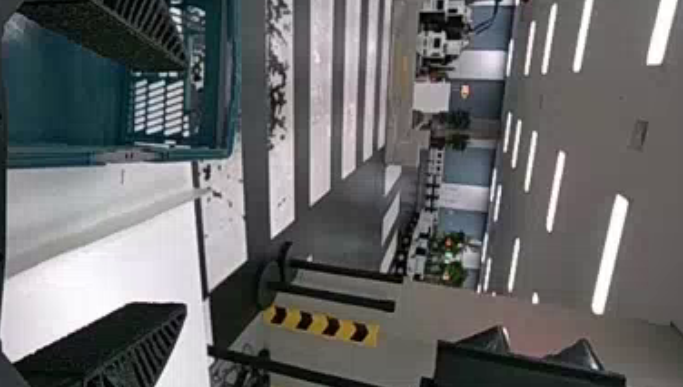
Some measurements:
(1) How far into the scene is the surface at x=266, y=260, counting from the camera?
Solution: 269.9 centimetres
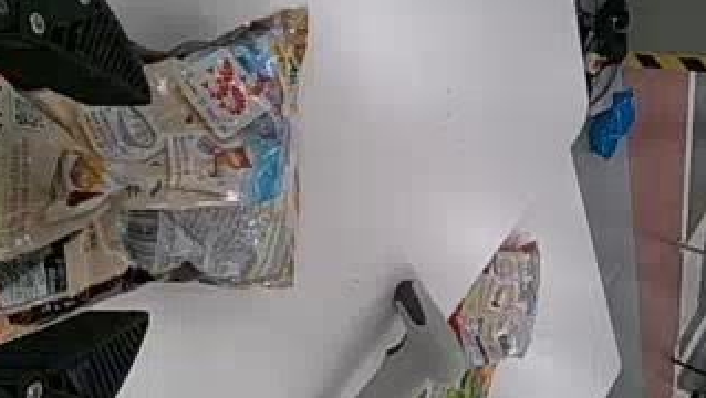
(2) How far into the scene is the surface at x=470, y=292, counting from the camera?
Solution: 59.0 centimetres
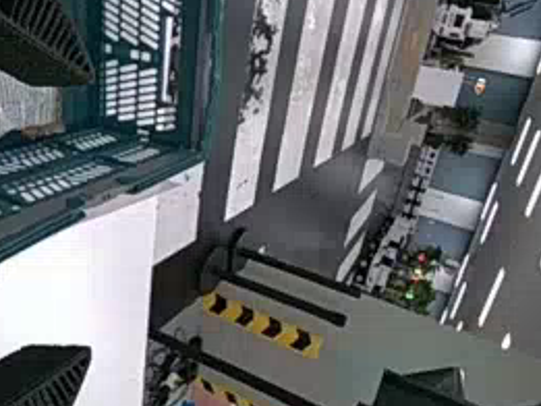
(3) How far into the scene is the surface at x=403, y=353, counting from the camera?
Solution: 271.7 centimetres
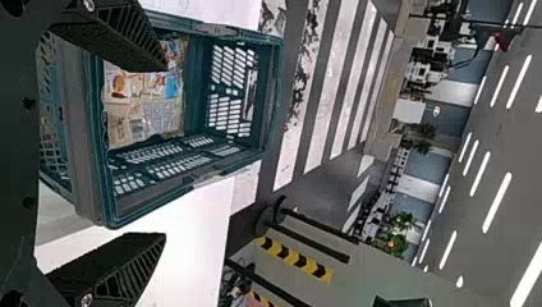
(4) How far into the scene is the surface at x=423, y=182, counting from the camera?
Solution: 1405.1 centimetres
